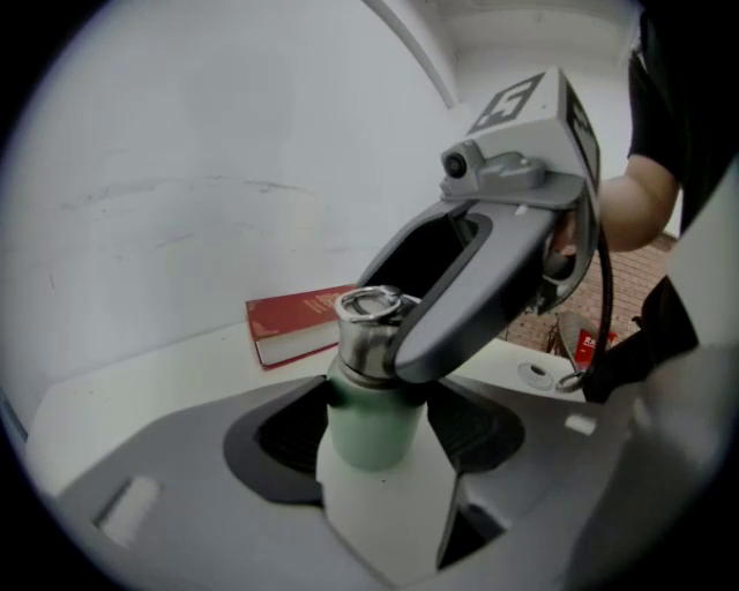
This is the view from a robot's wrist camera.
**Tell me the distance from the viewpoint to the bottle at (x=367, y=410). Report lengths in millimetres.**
About 95 mm

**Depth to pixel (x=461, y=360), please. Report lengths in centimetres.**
About 6.0 cm

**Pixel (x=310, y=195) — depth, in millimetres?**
About 382 mm

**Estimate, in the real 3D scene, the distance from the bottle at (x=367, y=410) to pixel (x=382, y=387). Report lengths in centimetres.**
About 2.0 cm

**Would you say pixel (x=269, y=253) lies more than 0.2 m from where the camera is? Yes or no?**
Yes

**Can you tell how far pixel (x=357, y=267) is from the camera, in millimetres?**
About 575 mm

